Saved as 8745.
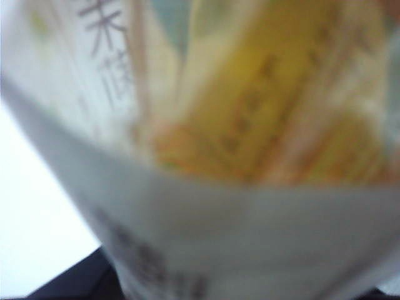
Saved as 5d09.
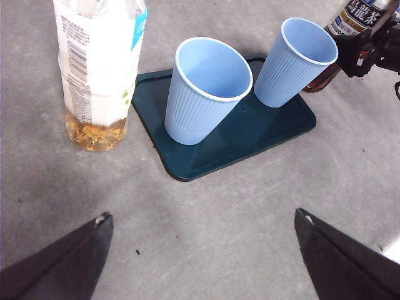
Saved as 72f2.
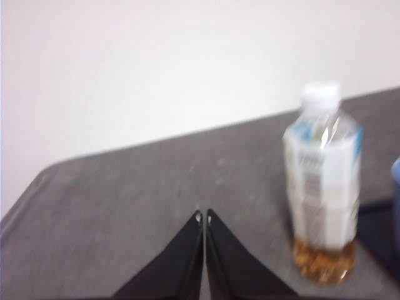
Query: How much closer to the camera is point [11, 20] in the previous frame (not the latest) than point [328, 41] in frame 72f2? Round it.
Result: 0.34 m
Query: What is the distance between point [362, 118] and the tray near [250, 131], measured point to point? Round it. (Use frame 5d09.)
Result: 0.25 m
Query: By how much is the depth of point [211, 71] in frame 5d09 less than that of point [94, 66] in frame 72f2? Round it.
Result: 0.33 m
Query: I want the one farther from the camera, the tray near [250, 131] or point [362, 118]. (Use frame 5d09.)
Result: point [362, 118]
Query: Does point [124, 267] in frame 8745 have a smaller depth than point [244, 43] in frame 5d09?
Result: yes
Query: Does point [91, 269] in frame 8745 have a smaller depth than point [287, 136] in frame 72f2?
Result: yes
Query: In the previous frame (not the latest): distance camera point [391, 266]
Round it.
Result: 0.08 m
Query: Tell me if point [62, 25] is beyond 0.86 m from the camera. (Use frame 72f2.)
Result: no
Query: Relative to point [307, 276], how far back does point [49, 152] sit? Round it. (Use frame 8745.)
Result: 0.30 m
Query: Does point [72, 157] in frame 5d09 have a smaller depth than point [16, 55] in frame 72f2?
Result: yes
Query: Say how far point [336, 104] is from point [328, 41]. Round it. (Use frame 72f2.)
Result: 0.56 m
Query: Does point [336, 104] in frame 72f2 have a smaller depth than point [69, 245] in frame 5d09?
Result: no
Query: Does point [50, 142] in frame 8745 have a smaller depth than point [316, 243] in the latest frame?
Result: no
